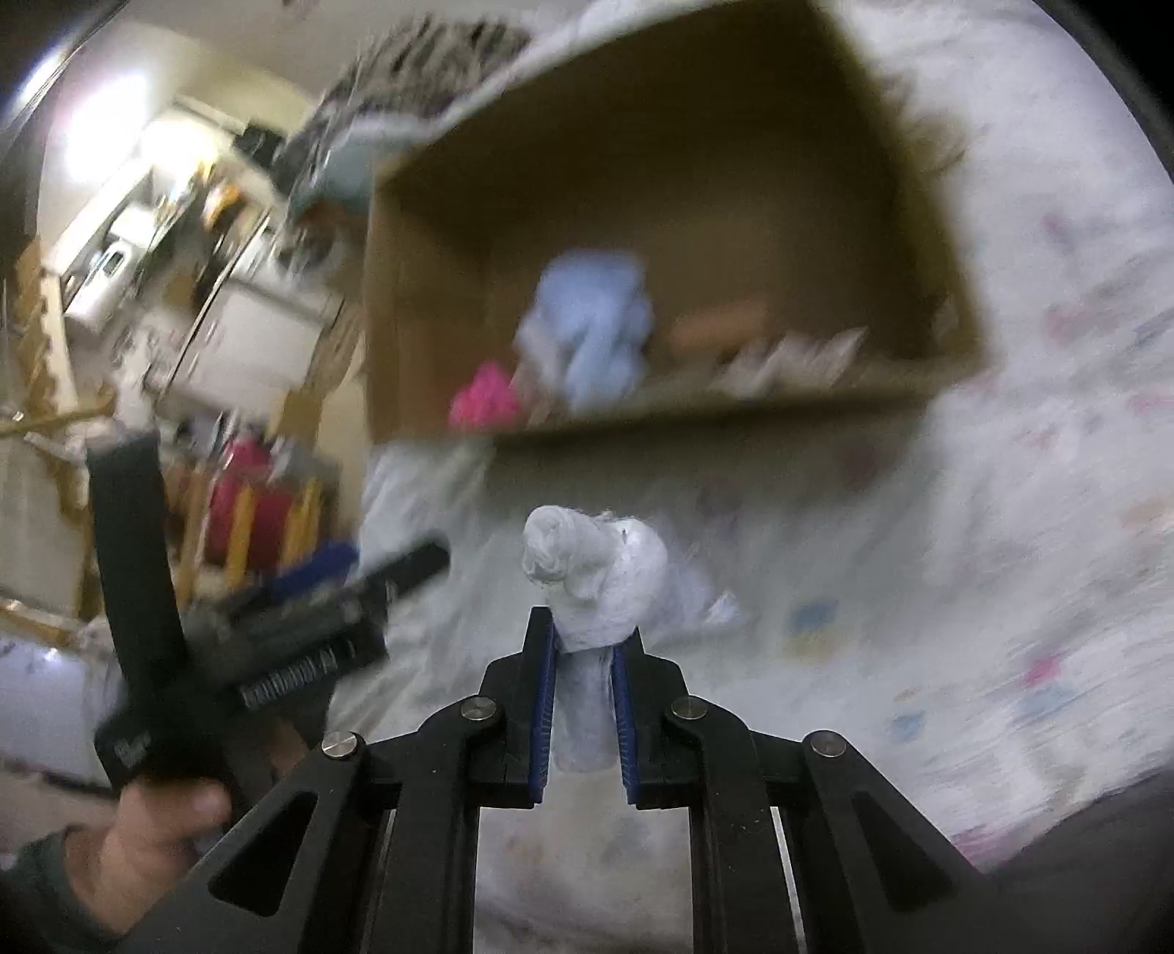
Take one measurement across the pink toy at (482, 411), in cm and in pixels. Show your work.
Physical size ≈ 4.6 cm
Edge pixels: (465, 432), (513, 375)
Apparent size = √((513 − 465)² + (432 − 375)²) = 75 px
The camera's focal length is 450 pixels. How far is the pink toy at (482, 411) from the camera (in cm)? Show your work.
Distance = focal length × physical size / apparent size = 450 × 4.6 / 75 = 27.6 cm
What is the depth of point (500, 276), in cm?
30.1
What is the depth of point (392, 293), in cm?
24.2
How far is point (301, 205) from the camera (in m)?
0.402
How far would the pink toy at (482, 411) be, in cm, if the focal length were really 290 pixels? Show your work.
Distance = focal length × physical size / apparent size = 290 × 4.6 / 75 = 17.8 cm
